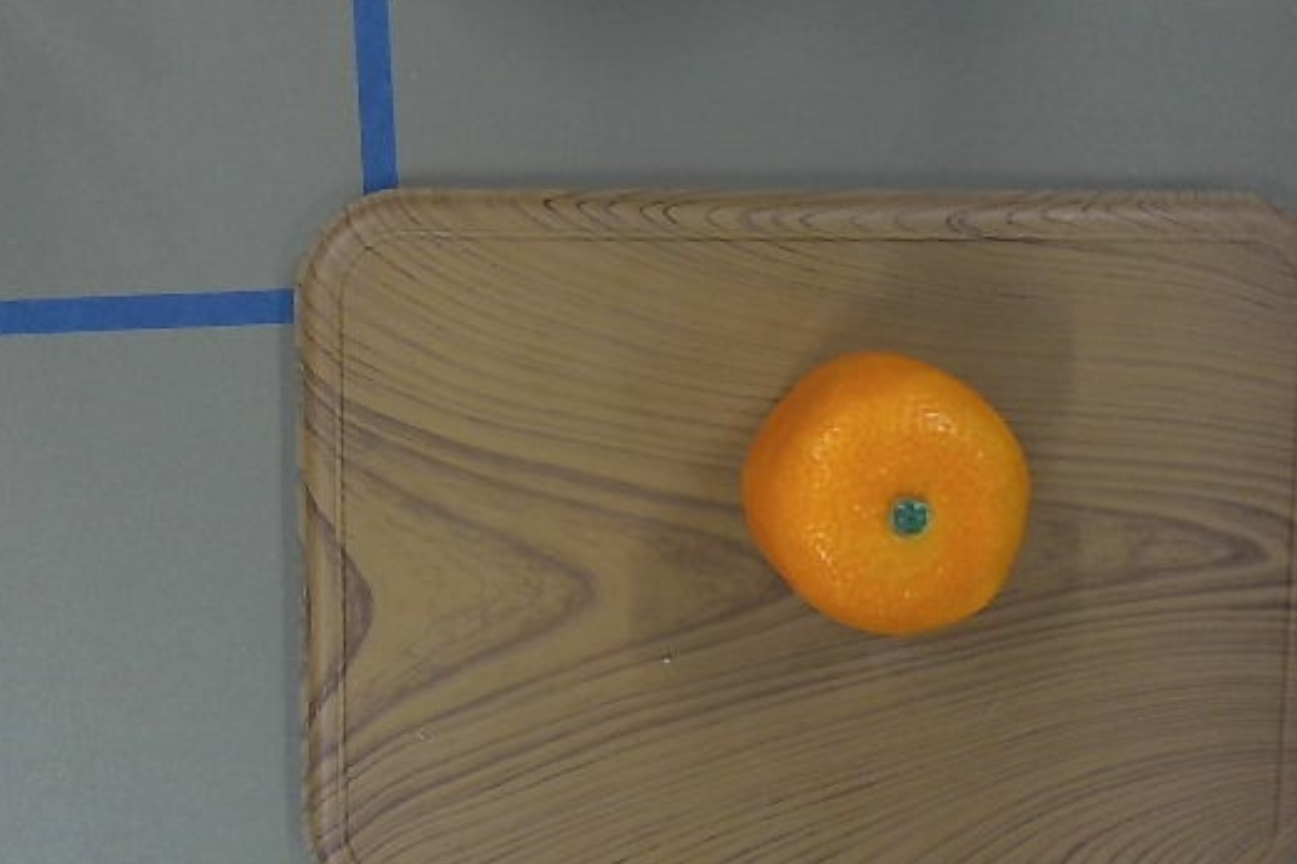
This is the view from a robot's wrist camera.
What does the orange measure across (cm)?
roughly 7.1 cm
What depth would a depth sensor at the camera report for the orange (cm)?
roughly 28.8 cm
